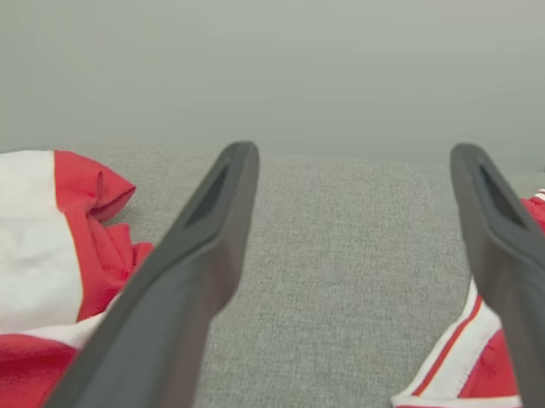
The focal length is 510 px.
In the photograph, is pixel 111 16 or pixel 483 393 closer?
pixel 483 393

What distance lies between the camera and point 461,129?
0.667 m

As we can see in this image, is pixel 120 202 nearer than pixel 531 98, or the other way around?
pixel 120 202

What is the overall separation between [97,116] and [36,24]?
0.493 ft

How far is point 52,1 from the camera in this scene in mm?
713

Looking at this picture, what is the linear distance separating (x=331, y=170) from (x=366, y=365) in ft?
0.620

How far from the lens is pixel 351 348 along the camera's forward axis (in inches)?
9.96

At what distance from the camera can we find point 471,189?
0.086 m

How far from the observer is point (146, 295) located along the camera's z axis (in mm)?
78

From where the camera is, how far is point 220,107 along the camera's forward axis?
74.1 cm

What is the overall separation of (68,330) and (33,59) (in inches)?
25.72

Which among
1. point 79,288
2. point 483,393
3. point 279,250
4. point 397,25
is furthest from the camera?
point 397,25

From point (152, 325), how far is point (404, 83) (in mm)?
632

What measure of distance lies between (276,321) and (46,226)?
0.393 ft

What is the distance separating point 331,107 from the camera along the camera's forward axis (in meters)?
0.699

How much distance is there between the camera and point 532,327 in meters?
0.066

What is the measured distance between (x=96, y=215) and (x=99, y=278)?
7.6 cm

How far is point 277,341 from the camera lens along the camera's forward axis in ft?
0.854

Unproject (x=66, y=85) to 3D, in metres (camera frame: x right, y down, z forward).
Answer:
(-0.296, -0.175, 0.784)

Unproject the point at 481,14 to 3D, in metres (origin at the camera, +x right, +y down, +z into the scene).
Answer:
(0.257, -0.233, 0.575)

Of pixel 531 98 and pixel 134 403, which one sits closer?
pixel 134 403

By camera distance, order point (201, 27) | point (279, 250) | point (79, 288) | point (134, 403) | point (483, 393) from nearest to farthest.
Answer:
point (134, 403)
point (483, 393)
point (79, 288)
point (279, 250)
point (201, 27)

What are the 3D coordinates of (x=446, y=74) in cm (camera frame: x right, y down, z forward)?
(22.7, -16.8, 62.9)
